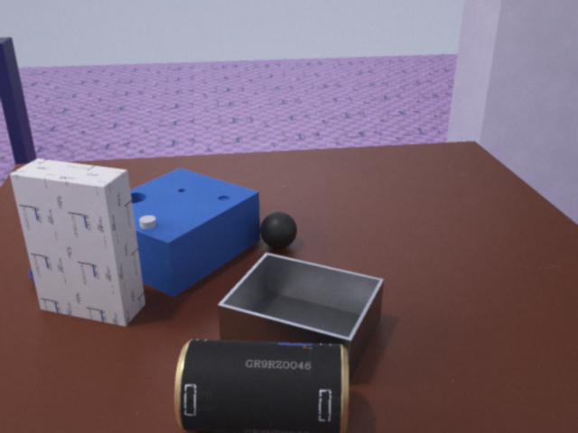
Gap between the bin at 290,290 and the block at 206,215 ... 7.2 cm
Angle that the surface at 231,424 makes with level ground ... 79°
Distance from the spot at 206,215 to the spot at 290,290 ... 12.1 cm
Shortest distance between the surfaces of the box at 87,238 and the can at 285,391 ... 11.3 cm
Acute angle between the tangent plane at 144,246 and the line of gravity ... 0°
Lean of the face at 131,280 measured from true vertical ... 0°
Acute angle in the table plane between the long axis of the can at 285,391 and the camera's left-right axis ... 3°
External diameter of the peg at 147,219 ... 1.6 cm
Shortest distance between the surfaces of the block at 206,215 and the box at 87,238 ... 2.6 cm
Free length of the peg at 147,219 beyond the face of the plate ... 0.8 cm
